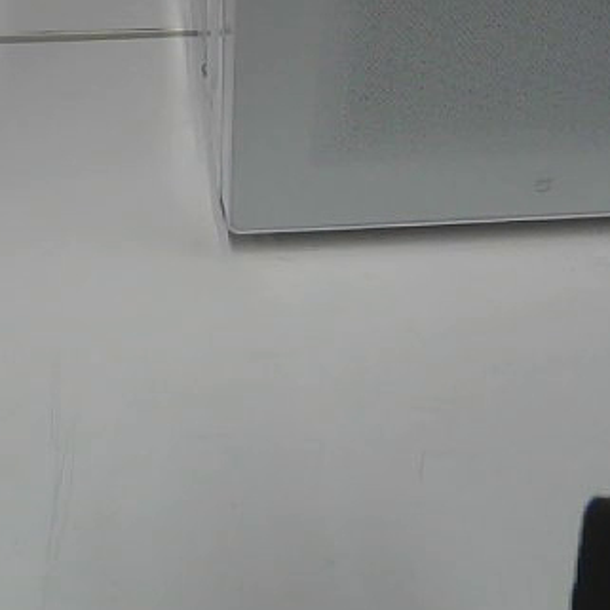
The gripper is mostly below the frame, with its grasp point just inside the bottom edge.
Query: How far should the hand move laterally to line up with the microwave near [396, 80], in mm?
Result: right by 94 mm
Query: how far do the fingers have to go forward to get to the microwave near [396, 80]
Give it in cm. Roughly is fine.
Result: approximately 36 cm
